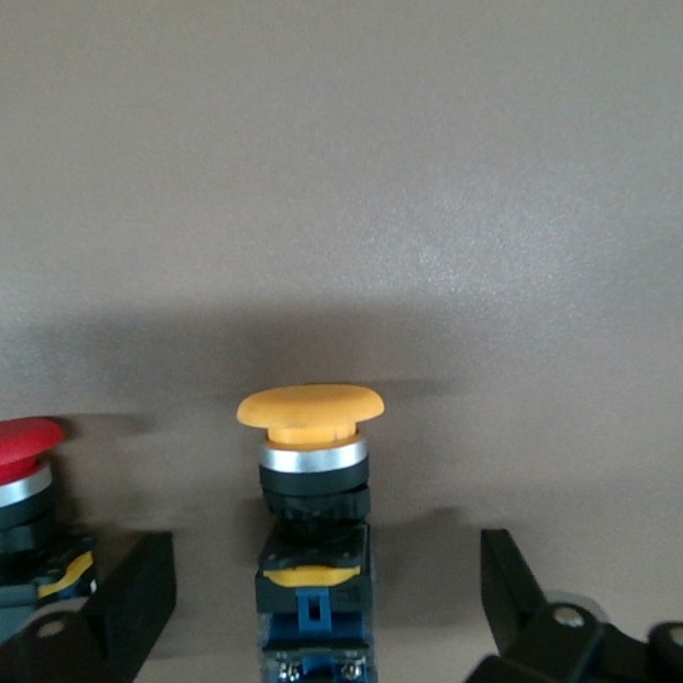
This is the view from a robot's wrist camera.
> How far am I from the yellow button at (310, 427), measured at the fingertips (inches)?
1.6 in
